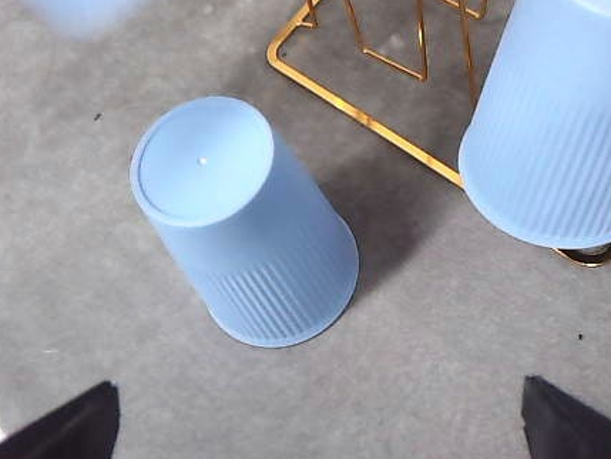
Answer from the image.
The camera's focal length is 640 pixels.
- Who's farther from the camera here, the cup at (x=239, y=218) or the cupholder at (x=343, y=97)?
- the cupholder
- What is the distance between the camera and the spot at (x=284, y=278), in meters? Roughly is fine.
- 0.27 meters
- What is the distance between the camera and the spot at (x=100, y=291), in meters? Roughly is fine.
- 0.35 meters
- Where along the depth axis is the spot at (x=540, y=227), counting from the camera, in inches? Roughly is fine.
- 9 inches
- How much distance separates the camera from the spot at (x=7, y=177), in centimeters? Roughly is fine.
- 40 centimeters
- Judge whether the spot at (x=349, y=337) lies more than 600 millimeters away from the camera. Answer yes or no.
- no
